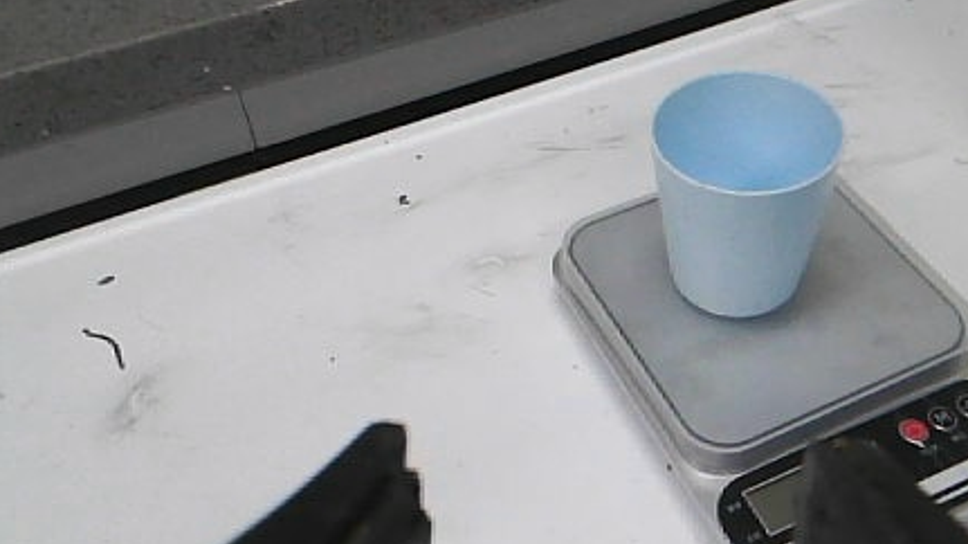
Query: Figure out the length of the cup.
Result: 9.9 cm
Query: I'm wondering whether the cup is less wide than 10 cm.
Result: Yes
